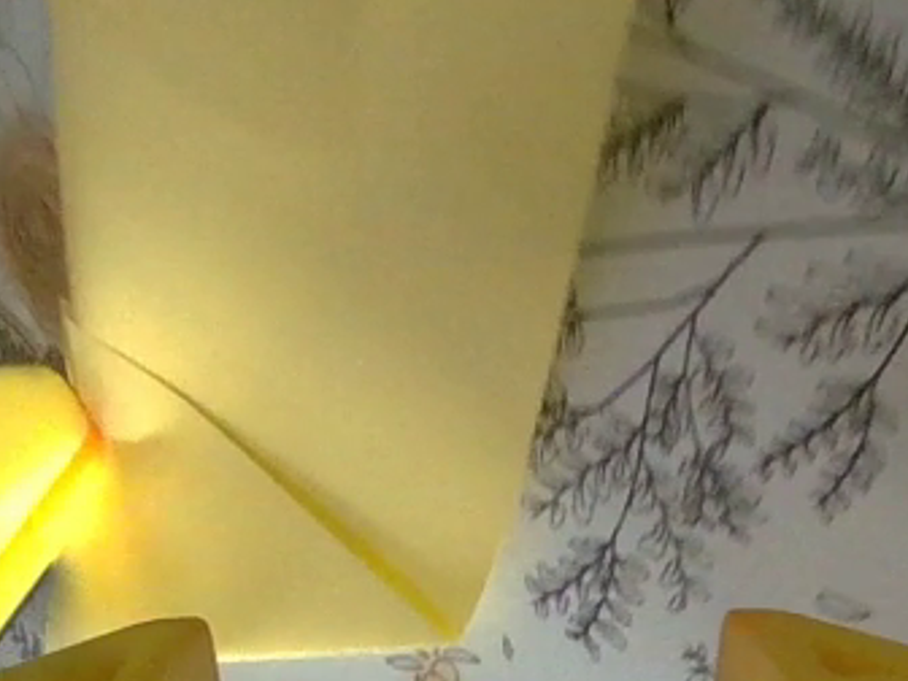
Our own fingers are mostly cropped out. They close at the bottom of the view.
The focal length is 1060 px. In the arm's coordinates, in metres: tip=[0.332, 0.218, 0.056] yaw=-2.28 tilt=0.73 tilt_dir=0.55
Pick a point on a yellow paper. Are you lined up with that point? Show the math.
Yellow paper: at (336, 44)
Where the gripper would land if lowered straight down: (695, 503)
Gap right in the image ≈ -0.045 m
Gap up in the image ≈ 0.052 m
Image right, in the arm's axes = (cos(yaw), sin(yaw)) = (cos(-2.28), sin(-2.28)) = (-0.651, -0.759)
Image up, in the arm's axes = (-sin(yaw), cos(yaw)) = (0.759, -0.651)
Move = gap right · image right + gap up · image up = -0.045 · (-0.651, -0.759) + 0.052 · (0.759, -0.651) = (0.069, 0.000) m
Goal = tip + move = (0.332, 0.218) + (0.069, 0.000) = (0.401, 0.218) m
Distance to move = √(0.069² + 0.000²) = 0.069 m
Lined up (within 0.02 m)? 0.069 ≥ 0.02, so no
